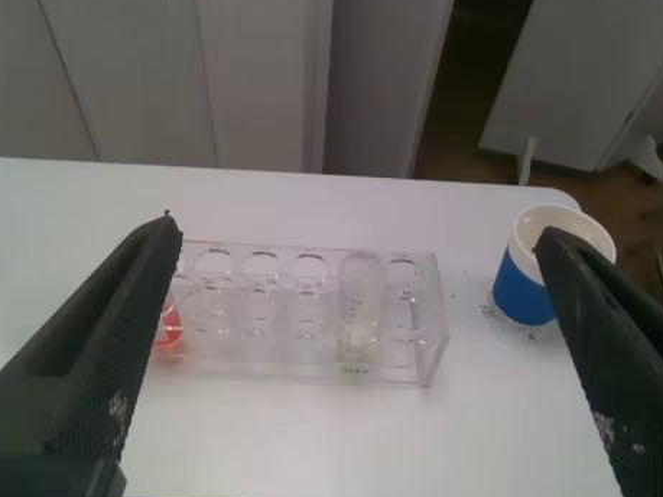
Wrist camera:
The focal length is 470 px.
Seen from the camera, the surface at <562, 46> lies at a depth of 136 cm.
From the camera, the surface at <496, 59> is more distant than the surface at <392, 321> by 182 cm.
The distance from the camera to the surface at <218, 42> exceeds that to the surface at <328, 438> by 77 cm.
